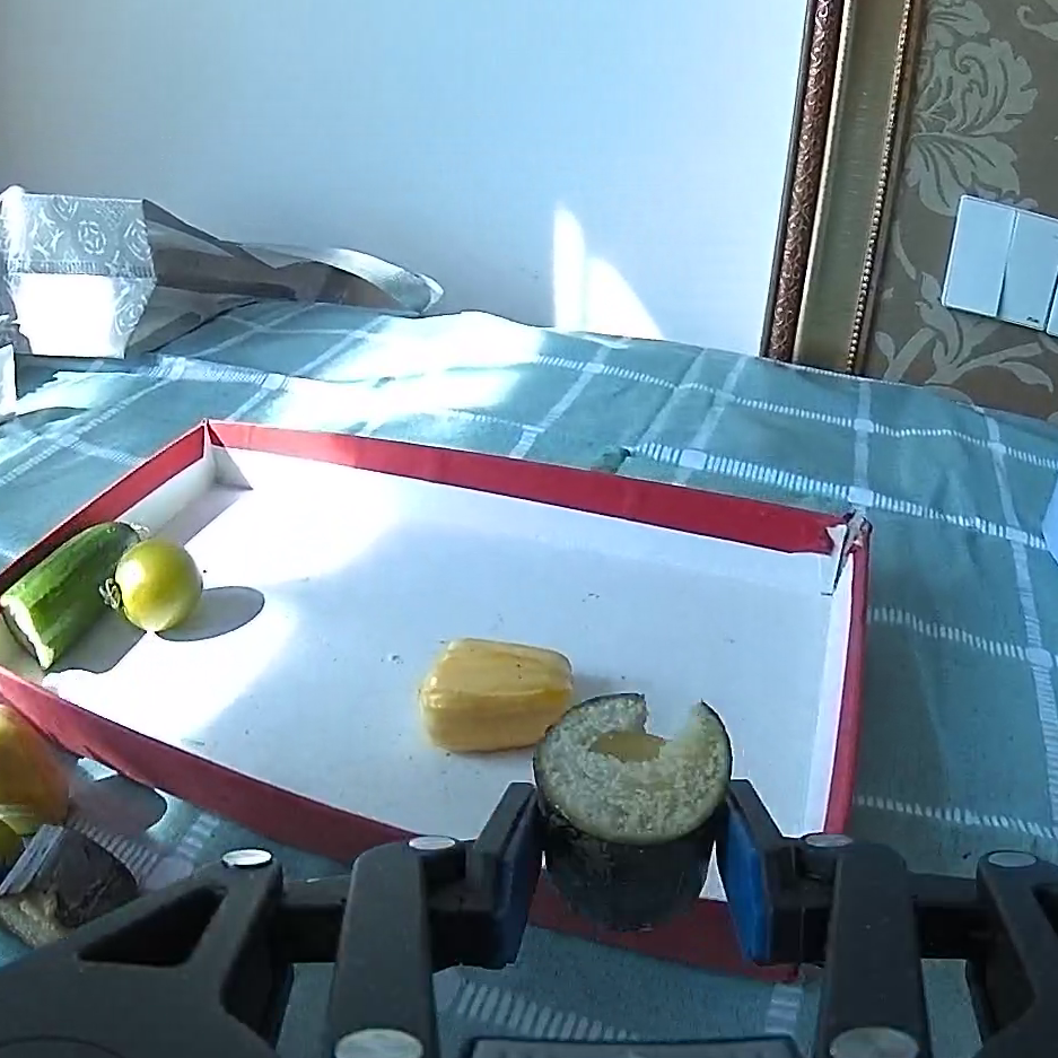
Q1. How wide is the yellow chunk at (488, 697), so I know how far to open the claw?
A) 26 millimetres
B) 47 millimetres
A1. B) 47 millimetres

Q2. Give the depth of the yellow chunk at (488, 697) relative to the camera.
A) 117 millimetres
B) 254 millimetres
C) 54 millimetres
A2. B) 254 millimetres

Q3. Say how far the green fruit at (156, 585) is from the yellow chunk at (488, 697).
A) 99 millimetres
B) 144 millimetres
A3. B) 144 millimetres

